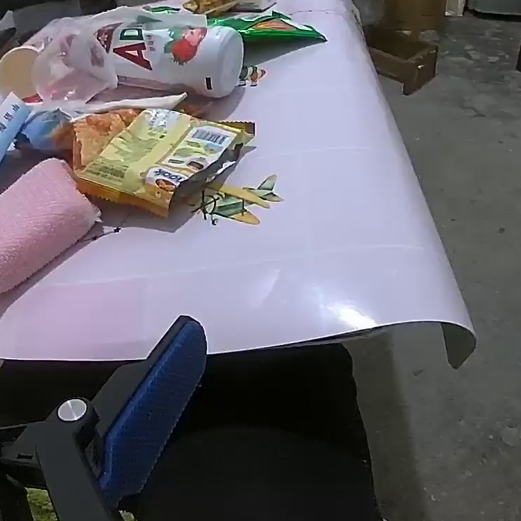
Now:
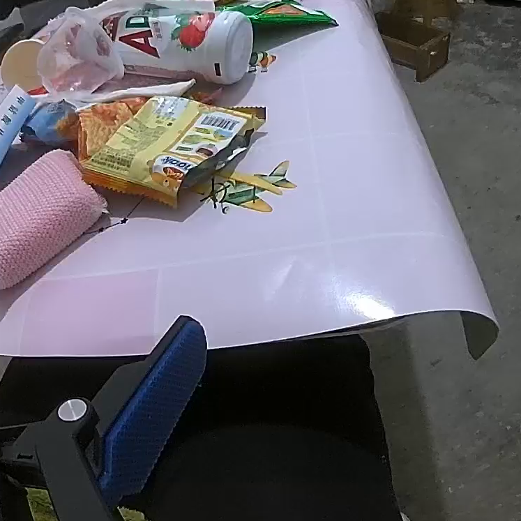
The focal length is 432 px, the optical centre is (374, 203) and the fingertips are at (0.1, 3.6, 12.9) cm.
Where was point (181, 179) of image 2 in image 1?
[172, 190]
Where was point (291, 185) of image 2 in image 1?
[277, 199]
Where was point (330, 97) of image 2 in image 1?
[316, 113]
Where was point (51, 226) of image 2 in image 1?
[47, 233]
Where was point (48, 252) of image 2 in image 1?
[42, 259]
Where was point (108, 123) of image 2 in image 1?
[102, 133]
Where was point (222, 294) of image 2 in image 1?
[212, 301]
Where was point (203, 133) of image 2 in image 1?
[194, 146]
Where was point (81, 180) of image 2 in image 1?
[76, 189]
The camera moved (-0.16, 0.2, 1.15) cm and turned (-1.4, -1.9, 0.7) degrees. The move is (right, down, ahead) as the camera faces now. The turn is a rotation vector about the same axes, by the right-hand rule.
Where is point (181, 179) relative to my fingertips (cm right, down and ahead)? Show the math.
In image 1: (172, 190)
Lens distortion: too large to triangulate
Depth by eye ≈ 23.5 cm
Right of the camera ≈ -11.4 cm
Down from the camera ≈ -1.4 cm
From the fingertips = (right, down, depth) - fingertips = (-11.4, -1.4, 23.5) - (0.1, 3.6, 12.9) = (-11.5, -5.0, 10.6) cm
Between the fingers? no
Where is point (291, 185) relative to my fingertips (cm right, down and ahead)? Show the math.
In image 1: (277, 199)
Lens distortion: small
Corrected for the turn = (277, 199) rotated by (1.4, 1.9, -0.7) degrees = (292, 190)
Shift in y = 190 - 185 = 5 px, too small to triangulate
Depth by eye ≈ 26.6 cm
Right of the camera = (x - centre x) · depth / focal length = (291 - 374) · 26.6 / 432 = -5.1 cm
Down from the camera = (y - centre y) · depth / focal length = (185 - 203) · 26.6 / 432 = -1.1 cm
From the fingertips = (right, down, depth) - fingertips = (-5.1, -1.1, 26.6) - (0.1, 3.6, 12.9) = (-5.2, -4.7, 13.7) cm
Between the fingers? no
